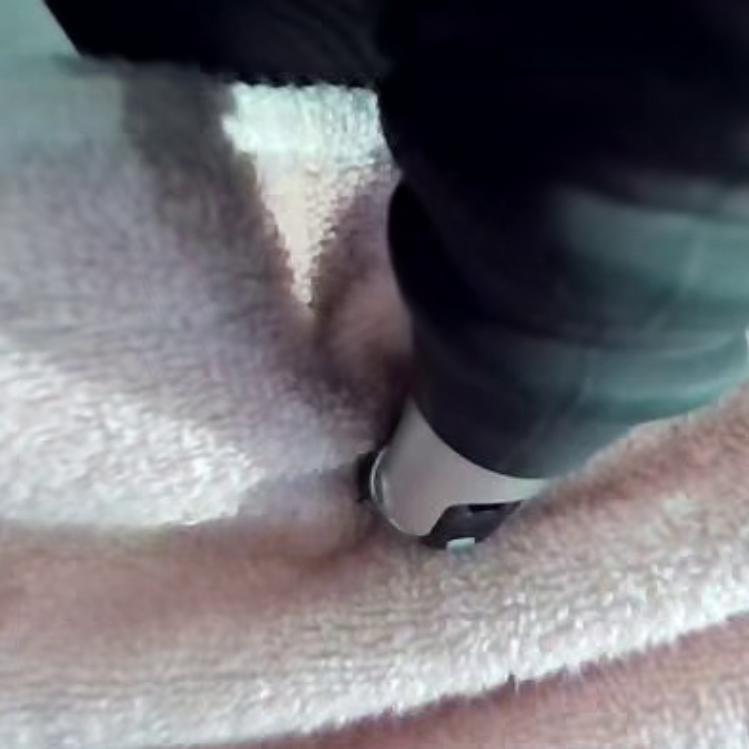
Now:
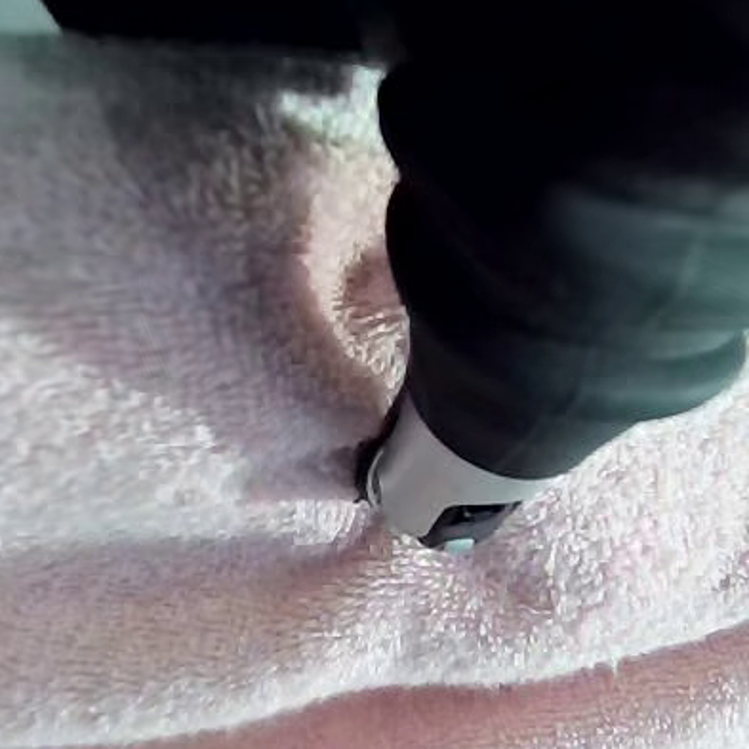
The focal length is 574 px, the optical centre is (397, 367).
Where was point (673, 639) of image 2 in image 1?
out of view
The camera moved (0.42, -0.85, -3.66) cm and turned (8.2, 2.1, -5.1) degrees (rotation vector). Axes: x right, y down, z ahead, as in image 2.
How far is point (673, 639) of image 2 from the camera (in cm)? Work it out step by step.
In image 1: out of view, so can't triangulate
Estimated depth ~ 12.0 cm
